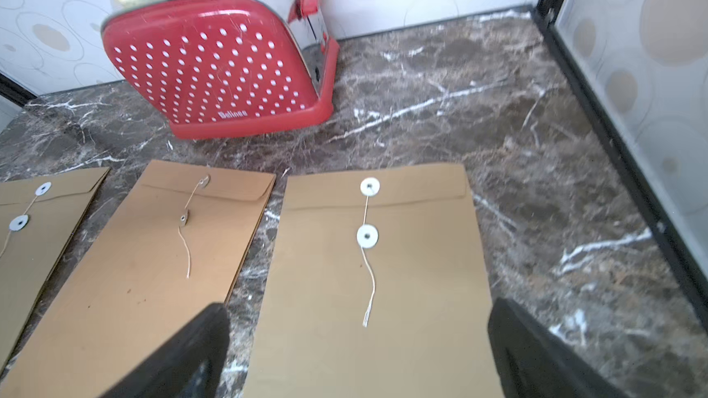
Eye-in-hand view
Is 190 mm more than the distance from the fingertips to the red toaster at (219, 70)?
Options: No | Yes
No
